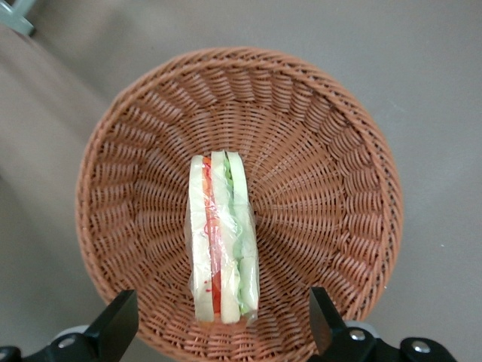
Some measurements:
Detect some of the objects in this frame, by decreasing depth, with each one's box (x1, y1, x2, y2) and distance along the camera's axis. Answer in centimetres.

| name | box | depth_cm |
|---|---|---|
| brown wicker basket | [77, 48, 402, 361] | 28.9 |
| wrapped sandwich | [186, 151, 259, 324] | 21.4 |

